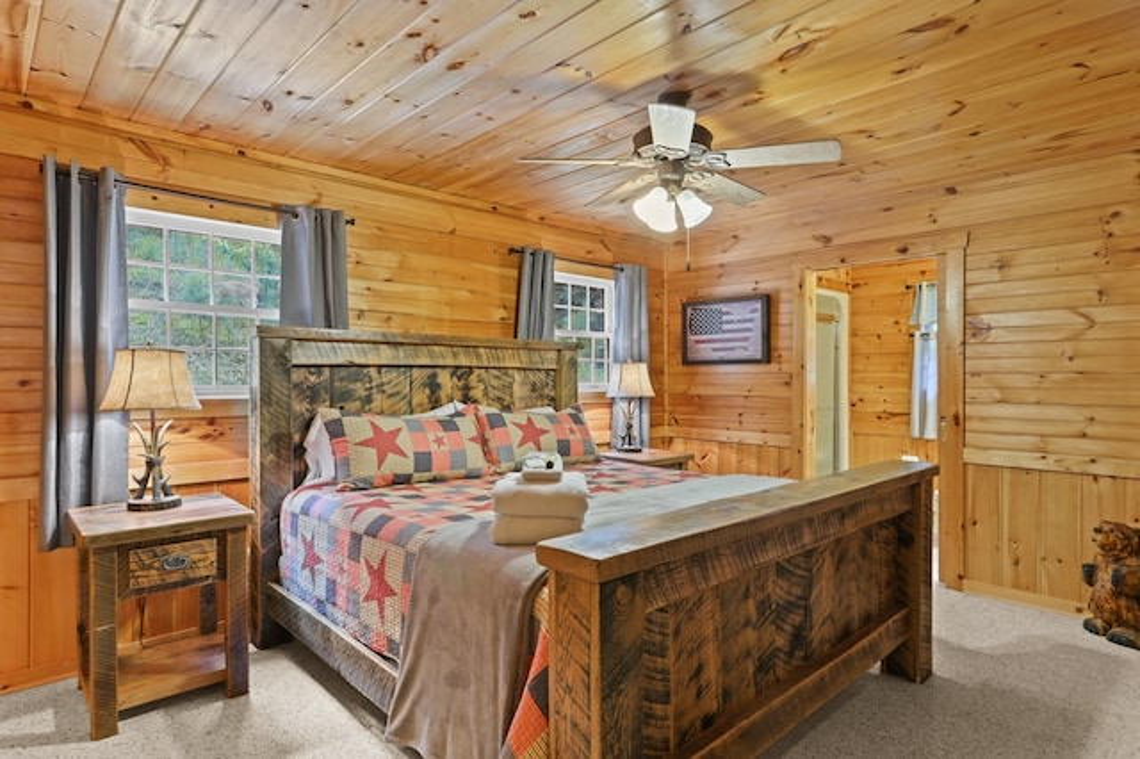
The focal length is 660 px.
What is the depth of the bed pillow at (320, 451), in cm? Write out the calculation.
Endpoints: (322, 408), (318, 482)
True size ~ 34.5 cm
Size in the image = sqrt((322 - 318)**2 + (482 - 408)**2) = 74 px
Distance = focal length * true size / size in the image = 660 * 34.5 / 74 = 307.7 cm
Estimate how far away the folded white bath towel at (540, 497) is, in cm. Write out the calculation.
Endpoints: (491, 494), (589, 494)
True size ~ 27.9 cm
Size in the image = 589 - 491 = 98 px
Distance = focal length * true size / size in the image = 660 * 27.9 / 98 = 187.9 cm
